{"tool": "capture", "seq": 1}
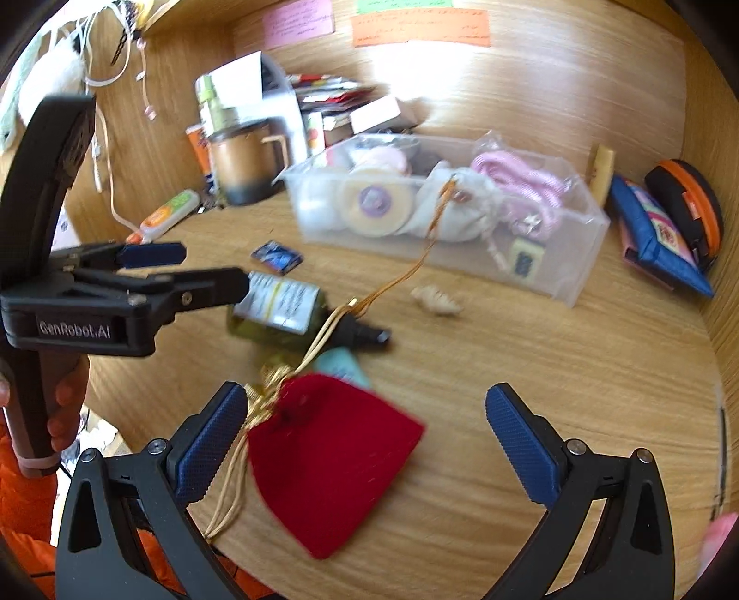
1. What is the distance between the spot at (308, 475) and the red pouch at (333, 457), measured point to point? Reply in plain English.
approx 0.6 inches
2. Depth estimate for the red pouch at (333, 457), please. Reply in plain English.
Depth: 4.4 inches.
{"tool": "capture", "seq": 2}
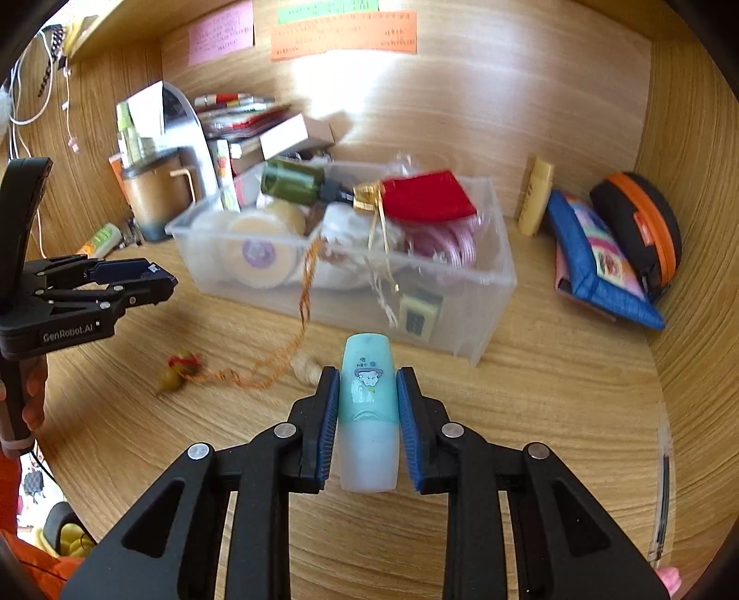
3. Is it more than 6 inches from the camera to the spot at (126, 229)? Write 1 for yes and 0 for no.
1
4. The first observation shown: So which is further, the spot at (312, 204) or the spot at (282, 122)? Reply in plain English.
The spot at (282, 122).
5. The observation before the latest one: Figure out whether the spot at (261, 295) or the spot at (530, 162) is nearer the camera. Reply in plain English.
The nearer one is the spot at (261, 295).
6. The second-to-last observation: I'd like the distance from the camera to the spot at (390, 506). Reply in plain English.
Roughly 4.2 inches from the viewpoint.
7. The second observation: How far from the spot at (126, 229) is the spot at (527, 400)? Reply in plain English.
I'd say 22.3 inches.
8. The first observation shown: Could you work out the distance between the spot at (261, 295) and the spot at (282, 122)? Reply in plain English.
Looks like 12.4 inches.
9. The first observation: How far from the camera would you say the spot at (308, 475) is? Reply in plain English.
Around 4.3 inches.
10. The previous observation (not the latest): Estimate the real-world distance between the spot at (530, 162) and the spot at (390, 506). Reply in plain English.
It comes to 13.0 inches.
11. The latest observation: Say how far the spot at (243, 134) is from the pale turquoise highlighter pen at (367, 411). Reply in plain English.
About 13.6 inches.
